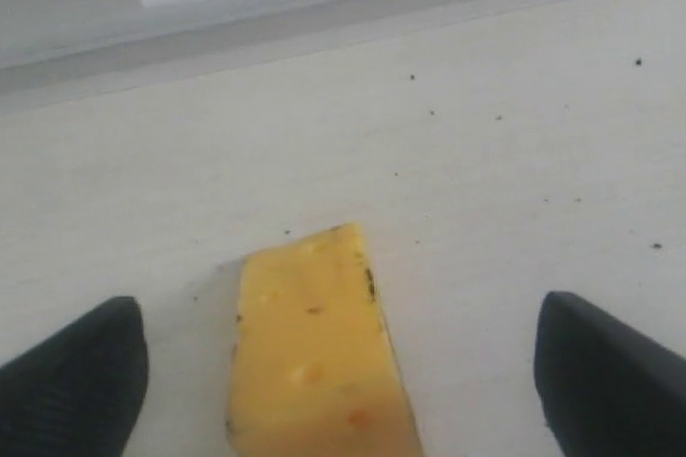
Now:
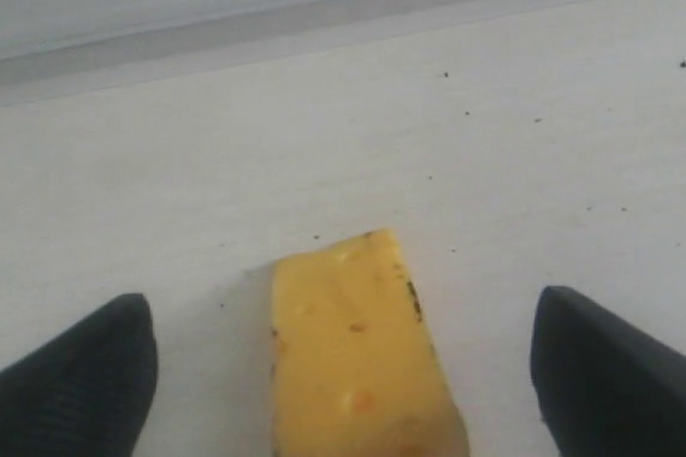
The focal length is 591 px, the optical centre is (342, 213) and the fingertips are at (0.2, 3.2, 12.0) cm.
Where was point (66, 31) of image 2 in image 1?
[51, 43]
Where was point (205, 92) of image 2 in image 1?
[184, 98]
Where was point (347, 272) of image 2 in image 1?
[311, 262]
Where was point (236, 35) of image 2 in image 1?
[212, 44]
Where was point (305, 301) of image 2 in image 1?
[269, 289]
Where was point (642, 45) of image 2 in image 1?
[598, 45]
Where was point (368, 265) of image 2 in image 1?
[332, 254]
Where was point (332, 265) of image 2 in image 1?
[298, 256]
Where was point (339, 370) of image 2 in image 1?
[294, 348]
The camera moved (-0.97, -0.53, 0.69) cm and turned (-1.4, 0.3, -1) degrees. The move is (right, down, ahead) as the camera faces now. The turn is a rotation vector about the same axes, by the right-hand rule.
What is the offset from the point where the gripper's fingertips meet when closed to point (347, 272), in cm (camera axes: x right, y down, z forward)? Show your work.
Same point in image 1: (311, 262)
Lens distortion: small
Corrected for the turn = (311, 262) rotated by (1.4, -0.3, 1) degrees = (307, 247)
Disparity in x = 307 - 347 = -40 px
Pixels from centre = 307 - 342 = -35 px
Depth = (focal length × move right - pixels from centre × move ahead) / disparity = (591 × (-0.97) - (-35) × 0.69) / (-40) = (-573.27 - (-24.15)) / (-40) = -549.12 / (-40) = 13.7 cm
Right of the camera = (x - centre x) × depth / focal length = (347 - 342) × 13.7 / 591 = 0.1 cm
Down from the camera = (y - centre y) × depth / focal length = (272 - 213) × 13.7 / 591 = 1.4 cm
Offset = (right, down, depth) - fingertips = (0.1, 1.4, 13.7) - (0.2, 3.2, 12.0) = (-0.1, -1.8, 1.7) cm
Between the fingers? no
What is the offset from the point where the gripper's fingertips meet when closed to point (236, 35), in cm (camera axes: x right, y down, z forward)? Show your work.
Same point in image 1: (212, 44)
Lens distortion: small
Corrected for the turn = (212, 44) rotated by (1.4, -0.3, 1) degrees = (211, 26)
Disparity in x = 211 - 236 = -25 px
Pixels from centre = 211 - 342 = -131 px
Depth = (focal length × move right - pixels from centre × move ahead) / disparity = (591 × (-0.97) - (-131) × 0.69) / (-25) = (-573.27 - (-90.39)) / (-25) = -482.88 / (-25) = 19.3 cm
Right of the camera = (x - centre x) × depth / focal length = (236 - 342) × 19.3 / 591 = -3.5 cm
Down from the camera = (y - centre y) × depth / focal length = (35 - 213) × 19.3 / 591 = -5.8 cm
Offset = (right, down, depth) - fingertips = (-3.5, -5.8, 19.3) - (0.2, 3.2, 12.0) = (-3.7, -9.0, 7.3) cm
Between the fingers? no
